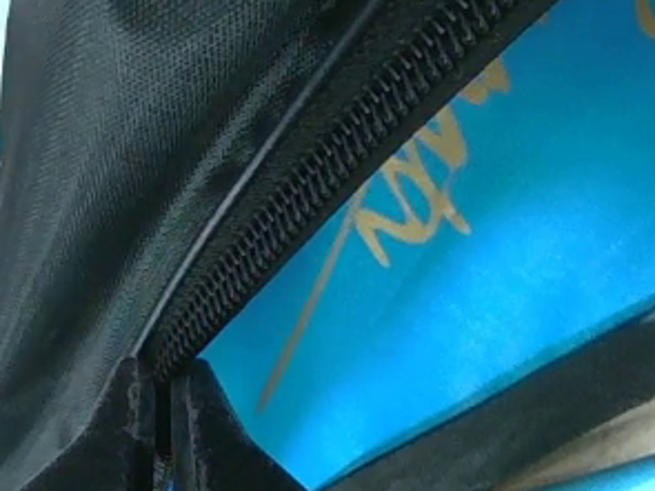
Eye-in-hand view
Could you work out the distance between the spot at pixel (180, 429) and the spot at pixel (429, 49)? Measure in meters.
It comes to 0.05 m.
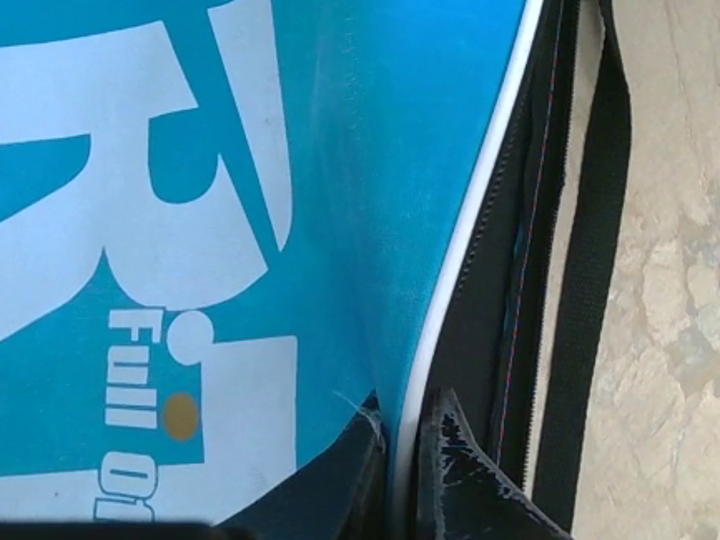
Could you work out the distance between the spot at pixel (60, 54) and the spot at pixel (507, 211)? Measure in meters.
It comes to 0.15 m.
